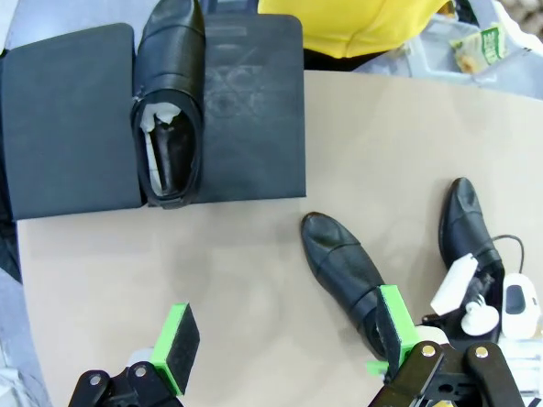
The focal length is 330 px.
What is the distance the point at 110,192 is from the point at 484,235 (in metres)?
0.592

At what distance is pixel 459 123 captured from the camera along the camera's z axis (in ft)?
1.868

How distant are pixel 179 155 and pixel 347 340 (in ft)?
1.279

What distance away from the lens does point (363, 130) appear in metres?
0.535

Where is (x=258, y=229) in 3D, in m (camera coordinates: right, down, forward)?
(-0.020, 0.039, 0.500)

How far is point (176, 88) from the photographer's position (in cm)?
31.4

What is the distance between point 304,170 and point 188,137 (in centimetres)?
16.1

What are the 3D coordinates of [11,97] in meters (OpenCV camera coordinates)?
(-0.371, -0.151, 0.353)

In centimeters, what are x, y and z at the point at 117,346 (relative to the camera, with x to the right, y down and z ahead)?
(-24.4, 22.4, 45.5)

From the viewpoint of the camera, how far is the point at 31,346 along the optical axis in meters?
1.192

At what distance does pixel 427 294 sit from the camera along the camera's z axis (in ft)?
1.759

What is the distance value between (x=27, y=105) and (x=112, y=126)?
5.54 inches

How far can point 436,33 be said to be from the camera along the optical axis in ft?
5.210

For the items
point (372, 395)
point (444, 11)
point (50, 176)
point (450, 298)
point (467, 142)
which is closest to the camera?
point (450, 298)

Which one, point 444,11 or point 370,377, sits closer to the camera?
point 370,377

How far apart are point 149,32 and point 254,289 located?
0.386 m

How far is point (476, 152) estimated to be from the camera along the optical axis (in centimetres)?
57.1

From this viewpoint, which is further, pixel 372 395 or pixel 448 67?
pixel 448 67

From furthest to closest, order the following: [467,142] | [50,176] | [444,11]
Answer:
1. [444,11]
2. [467,142]
3. [50,176]

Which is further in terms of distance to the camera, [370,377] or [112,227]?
[370,377]

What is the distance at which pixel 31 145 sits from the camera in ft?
1.228

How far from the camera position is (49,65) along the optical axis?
357 millimetres

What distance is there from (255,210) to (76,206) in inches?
10.31
